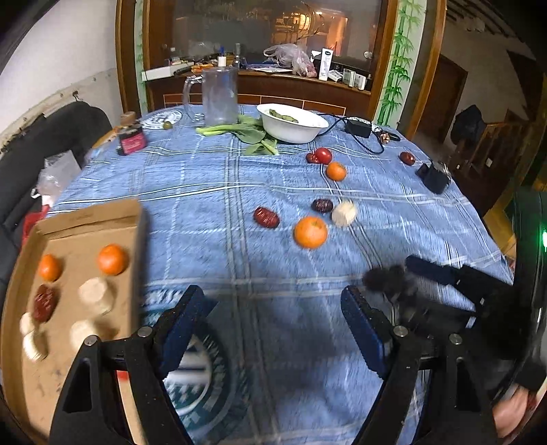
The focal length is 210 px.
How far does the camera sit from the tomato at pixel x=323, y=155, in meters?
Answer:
I'd say 0.349 m.
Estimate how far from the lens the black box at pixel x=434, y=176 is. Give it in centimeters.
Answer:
Its depth is about 34.6 cm.
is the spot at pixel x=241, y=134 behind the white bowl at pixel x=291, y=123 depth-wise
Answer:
Yes.
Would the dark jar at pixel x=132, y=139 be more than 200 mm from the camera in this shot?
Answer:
Yes.
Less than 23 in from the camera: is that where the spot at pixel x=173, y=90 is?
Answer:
No.
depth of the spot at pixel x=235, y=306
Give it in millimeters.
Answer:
179 mm.
